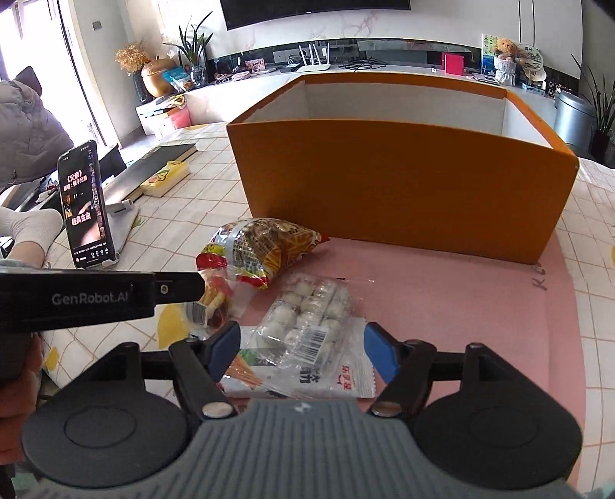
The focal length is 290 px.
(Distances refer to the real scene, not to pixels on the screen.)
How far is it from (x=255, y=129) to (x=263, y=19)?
1835mm

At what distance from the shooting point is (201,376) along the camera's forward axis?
0.229 feet

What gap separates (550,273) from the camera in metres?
0.197

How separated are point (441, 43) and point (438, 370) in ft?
6.353

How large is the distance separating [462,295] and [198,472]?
8.68 inches

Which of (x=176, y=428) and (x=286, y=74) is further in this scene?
(x=286, y=74)

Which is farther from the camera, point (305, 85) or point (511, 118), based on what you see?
point (305, 85)

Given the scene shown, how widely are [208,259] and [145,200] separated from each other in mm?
260

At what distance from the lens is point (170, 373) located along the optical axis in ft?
0.259

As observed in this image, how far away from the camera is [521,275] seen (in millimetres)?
203

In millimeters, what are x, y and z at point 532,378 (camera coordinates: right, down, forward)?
(163, 86, 143)

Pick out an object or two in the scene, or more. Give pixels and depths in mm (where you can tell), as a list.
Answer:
- white packet [308,378]
- orange box [400,180]: 204 mm
- red-yellow snack bag [261,246]: 212 mm
- stand [120,232]: 334 mm
- pink mat [461,292]: 205 mm

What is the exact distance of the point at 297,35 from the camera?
1.457m

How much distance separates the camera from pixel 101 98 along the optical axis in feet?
5.719

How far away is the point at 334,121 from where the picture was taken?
0.187m

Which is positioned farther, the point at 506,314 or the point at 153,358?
the point at 506,314

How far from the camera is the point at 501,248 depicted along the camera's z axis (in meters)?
0.211

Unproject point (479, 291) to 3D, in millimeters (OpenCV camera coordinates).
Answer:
(143, 27, 202)
